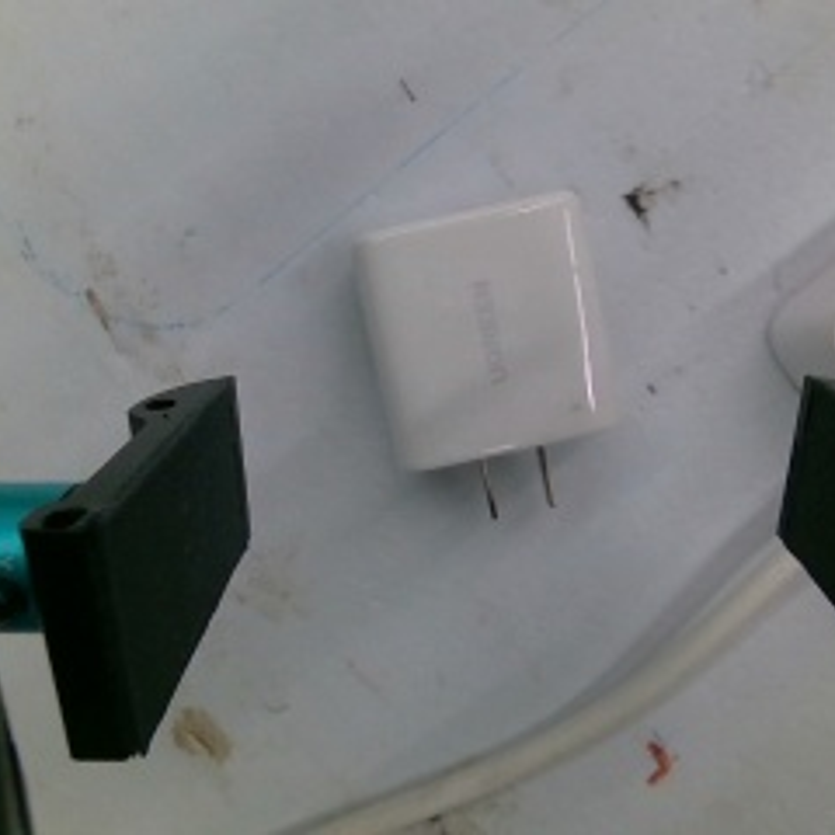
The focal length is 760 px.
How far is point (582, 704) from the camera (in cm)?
18.4
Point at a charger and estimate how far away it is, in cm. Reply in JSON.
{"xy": [478, 287], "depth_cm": 14.8}
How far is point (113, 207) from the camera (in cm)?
17.1
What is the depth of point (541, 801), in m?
0.187
